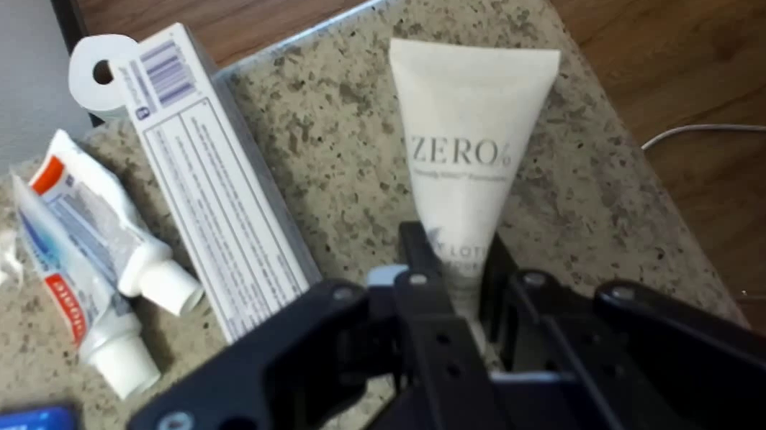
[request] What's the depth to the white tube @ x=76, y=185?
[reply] 8.8 in.
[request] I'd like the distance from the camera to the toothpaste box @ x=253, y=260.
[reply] 7.4 in.
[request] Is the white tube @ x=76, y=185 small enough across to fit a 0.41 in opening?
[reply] No.
